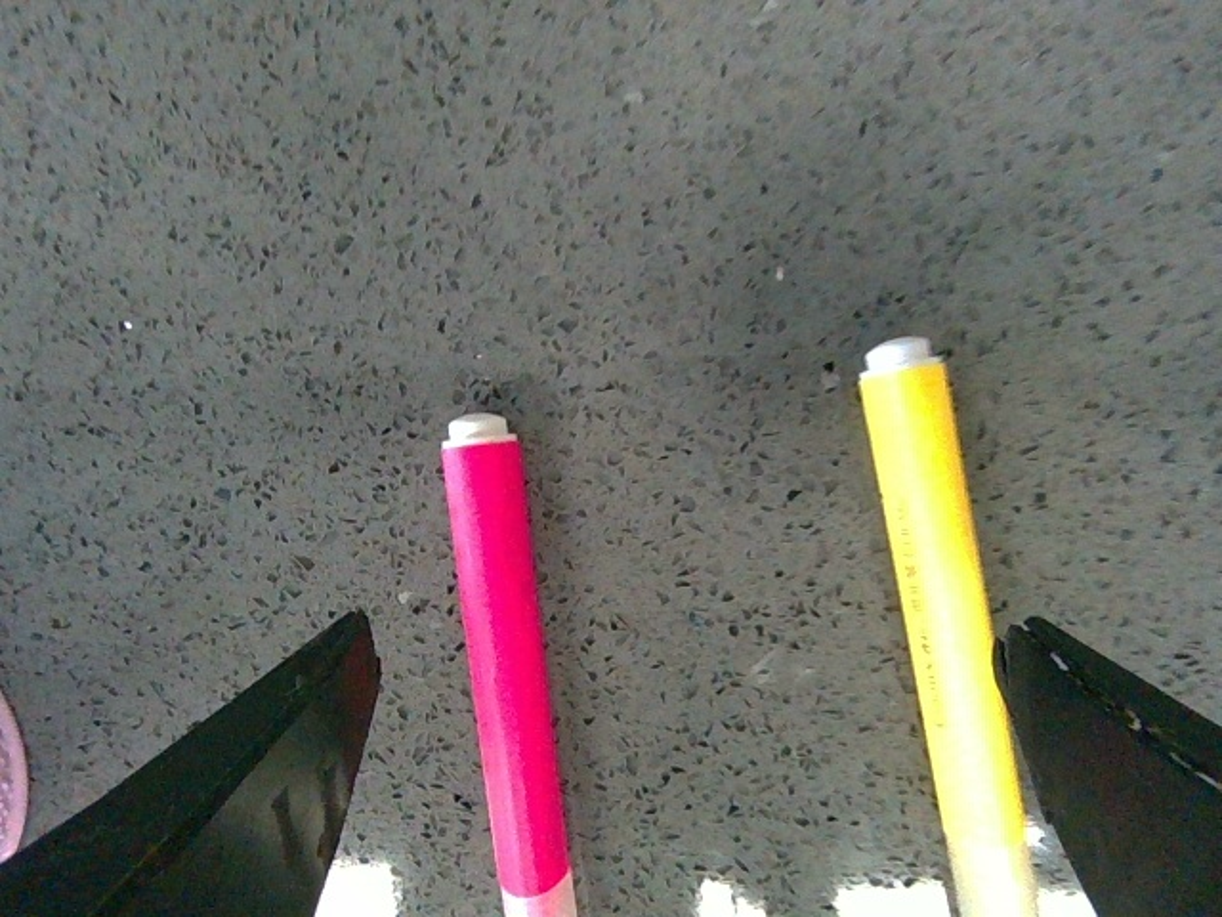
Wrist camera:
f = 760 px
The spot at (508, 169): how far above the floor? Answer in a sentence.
The spot at (508, 169) is 0.000 m above the floor.
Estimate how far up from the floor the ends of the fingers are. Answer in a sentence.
The fingertips are 0.056 m off the floor.
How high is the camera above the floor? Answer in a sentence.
The lens's height over the floor is 0.155 m.
